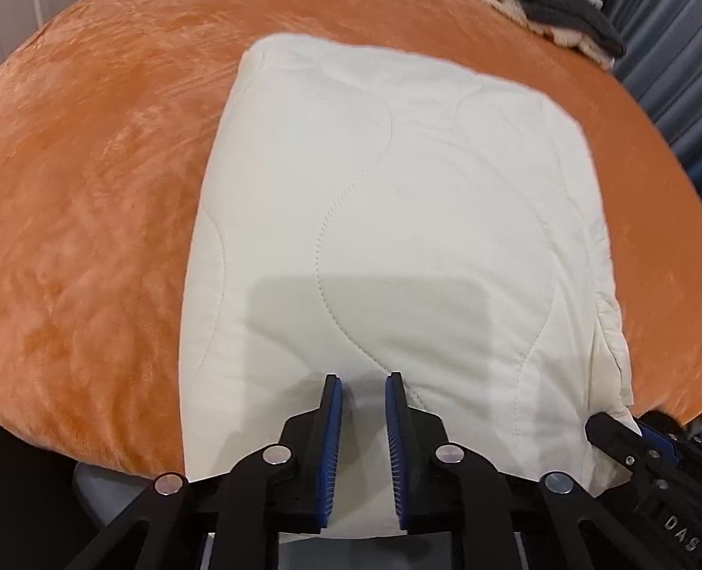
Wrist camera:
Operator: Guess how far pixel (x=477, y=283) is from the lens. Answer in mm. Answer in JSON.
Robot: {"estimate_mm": 153}
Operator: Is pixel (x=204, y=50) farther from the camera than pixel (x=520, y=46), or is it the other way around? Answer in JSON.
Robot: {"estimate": "pixel (x=520, y=46)"}
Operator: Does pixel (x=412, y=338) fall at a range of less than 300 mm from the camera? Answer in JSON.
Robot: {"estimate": true}
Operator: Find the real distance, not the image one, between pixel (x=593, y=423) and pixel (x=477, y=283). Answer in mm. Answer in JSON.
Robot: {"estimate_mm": 100}
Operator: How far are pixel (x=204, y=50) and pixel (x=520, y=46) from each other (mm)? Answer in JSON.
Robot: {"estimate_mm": 742}
